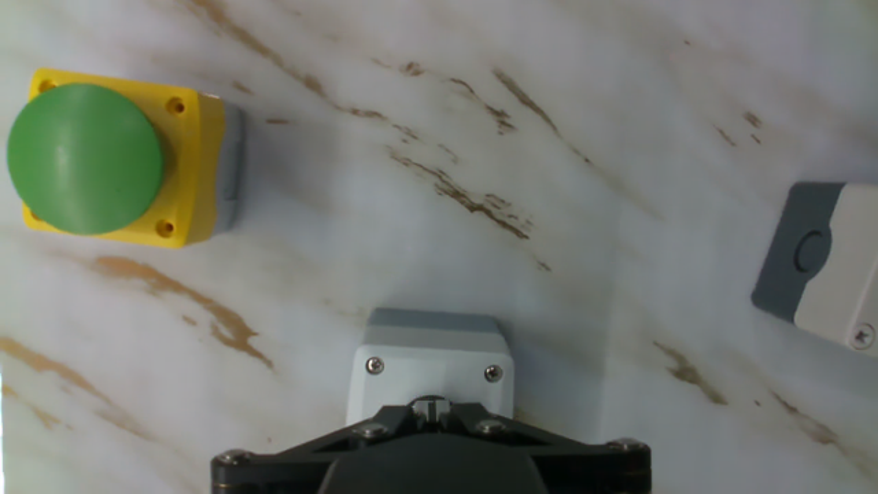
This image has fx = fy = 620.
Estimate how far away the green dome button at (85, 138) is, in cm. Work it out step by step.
Actual size: about 5.9 cm
Edges: (85, 84), (85, 233)
Apparent size = 233 - 84 = 149 px
Distance from the camera = focal length * actual size / apparent size = 620 * 5.9 / 149 = 24.6 cm
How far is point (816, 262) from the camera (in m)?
0.302
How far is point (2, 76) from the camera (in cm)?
32.2
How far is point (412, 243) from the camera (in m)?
0.340
